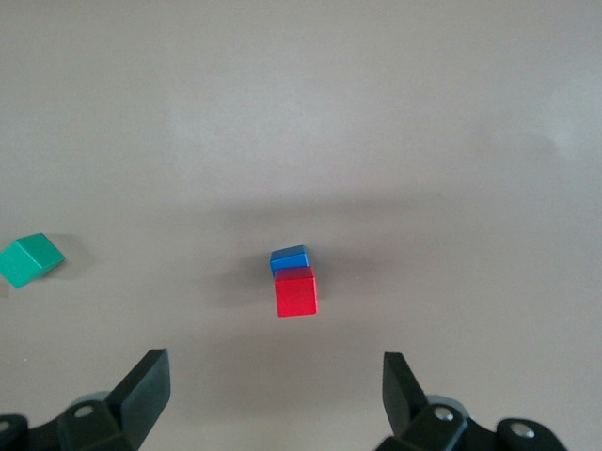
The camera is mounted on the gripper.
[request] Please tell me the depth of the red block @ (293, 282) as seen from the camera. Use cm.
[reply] Approximately 44.2 centimetres.
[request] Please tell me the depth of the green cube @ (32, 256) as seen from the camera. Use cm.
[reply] Approximately 47.2 centimetres.
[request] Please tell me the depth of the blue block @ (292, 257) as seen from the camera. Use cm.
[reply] Approximately 48.8 centimetres.
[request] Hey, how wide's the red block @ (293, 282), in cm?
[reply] It's about 4.8 centimetres across.
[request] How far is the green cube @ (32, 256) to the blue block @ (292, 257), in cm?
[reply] They're about 34.0 centimetres apart.
